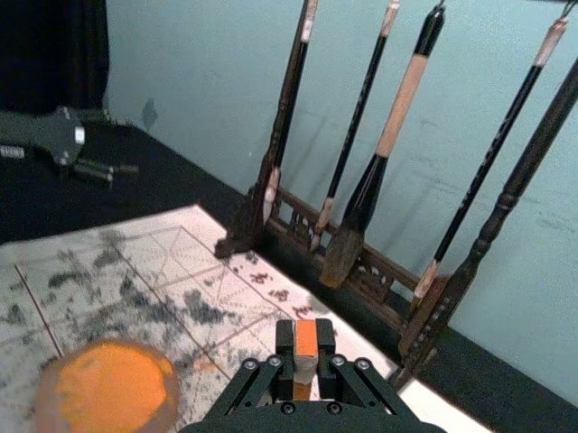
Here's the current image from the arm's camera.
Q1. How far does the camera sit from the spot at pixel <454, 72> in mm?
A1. About 387 millimeters from the camera.

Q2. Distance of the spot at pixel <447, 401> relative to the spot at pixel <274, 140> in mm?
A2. Approximately 325 millimeters.

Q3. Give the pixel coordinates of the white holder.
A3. I can't answer that: there isn't a white holder in the photo.

